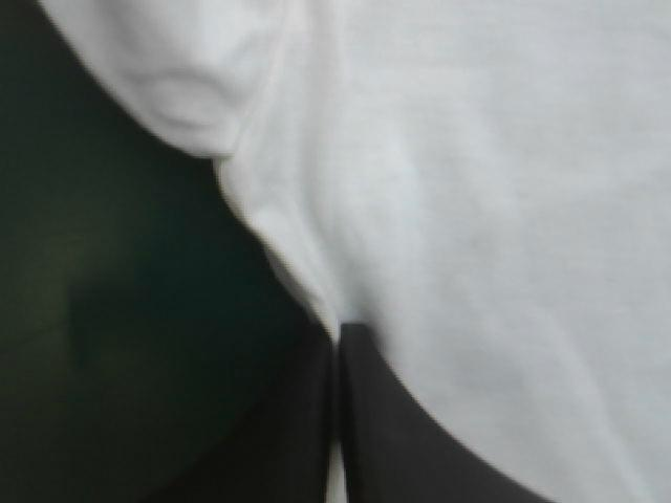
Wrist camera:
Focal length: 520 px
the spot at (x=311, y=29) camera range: 0.112 meters
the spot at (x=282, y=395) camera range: 0.086 meters
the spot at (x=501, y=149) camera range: 0.120 meters
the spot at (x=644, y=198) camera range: 0.123 meters
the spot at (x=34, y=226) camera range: 0.111 meters
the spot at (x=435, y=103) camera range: 0.118 meters
